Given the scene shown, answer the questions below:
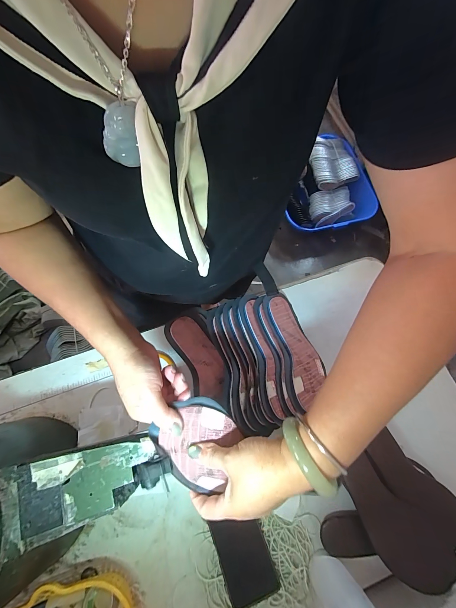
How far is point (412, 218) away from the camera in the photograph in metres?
0.193

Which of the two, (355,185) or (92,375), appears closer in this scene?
(92,375)

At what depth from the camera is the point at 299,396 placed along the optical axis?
1.480ft

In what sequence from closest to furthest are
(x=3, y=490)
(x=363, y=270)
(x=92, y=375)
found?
1. (x=3, y=490)
2. (x=92, y=375)
3. (x=363, y=270)

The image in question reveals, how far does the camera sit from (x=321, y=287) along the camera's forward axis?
574 mm

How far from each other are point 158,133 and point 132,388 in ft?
0.809

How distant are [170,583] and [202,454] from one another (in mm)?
312

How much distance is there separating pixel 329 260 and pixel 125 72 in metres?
1.485

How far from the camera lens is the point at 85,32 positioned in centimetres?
12.5

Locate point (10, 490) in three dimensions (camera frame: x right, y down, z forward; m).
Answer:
(-0.242, 0.208, 0.285)

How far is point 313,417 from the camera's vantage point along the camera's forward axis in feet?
0.747

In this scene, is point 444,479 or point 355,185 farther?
point 355,185

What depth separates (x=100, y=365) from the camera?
1.661 feet

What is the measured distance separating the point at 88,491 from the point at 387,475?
44.9 cm

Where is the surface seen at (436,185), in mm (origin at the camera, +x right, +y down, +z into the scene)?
(139, -79, 170)

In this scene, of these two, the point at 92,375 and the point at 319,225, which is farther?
the point at 319,225

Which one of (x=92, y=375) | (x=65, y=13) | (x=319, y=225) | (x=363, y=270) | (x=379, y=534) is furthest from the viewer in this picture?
(x=319, y=225)

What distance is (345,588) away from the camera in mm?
343

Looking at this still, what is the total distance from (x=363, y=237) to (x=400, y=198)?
1510 mm

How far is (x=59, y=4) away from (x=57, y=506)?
1.344ft

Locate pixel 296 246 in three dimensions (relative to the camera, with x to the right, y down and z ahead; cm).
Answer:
(40.0, -33.5, 149.2)

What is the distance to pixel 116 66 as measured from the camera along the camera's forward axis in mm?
135

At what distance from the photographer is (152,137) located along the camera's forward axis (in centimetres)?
15.1
